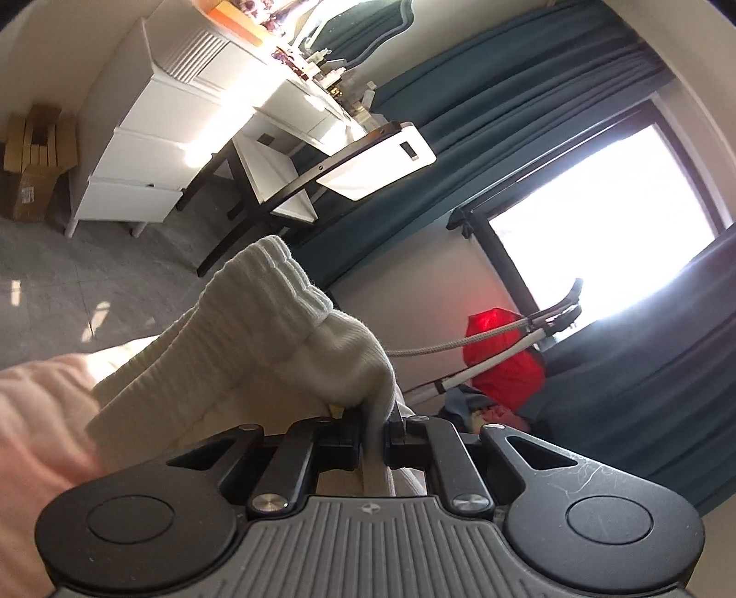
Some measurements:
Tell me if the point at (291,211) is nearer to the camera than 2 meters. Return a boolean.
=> true
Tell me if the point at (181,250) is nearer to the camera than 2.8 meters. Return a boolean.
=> true
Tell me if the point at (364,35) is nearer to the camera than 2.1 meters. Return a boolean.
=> true
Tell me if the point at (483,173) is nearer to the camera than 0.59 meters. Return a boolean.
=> false
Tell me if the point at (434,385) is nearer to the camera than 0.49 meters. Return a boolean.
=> false
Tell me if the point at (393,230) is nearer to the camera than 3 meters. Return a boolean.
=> true
